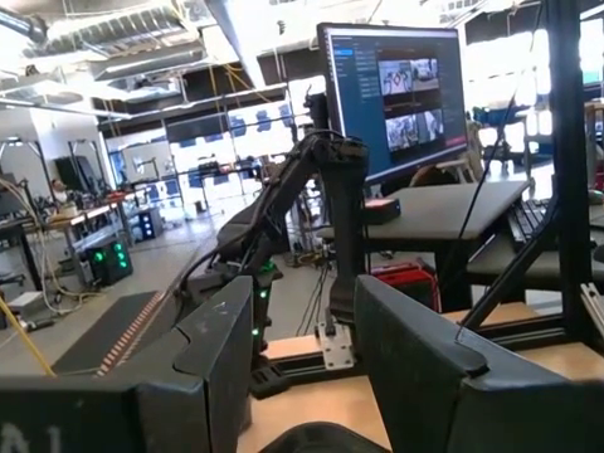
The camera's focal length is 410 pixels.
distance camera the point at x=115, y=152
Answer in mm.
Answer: Approximately 5761 millimeters.
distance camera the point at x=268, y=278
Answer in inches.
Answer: Approximately 22.2 inches.
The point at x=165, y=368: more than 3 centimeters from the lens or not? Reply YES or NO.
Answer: YES.
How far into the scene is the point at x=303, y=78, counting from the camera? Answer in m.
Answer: Approximately 5.946 meters.
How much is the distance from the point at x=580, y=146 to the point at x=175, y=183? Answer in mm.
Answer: Approximately 5669 millimeters.
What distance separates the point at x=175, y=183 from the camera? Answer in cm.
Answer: Approximately 583.0 centimeters.
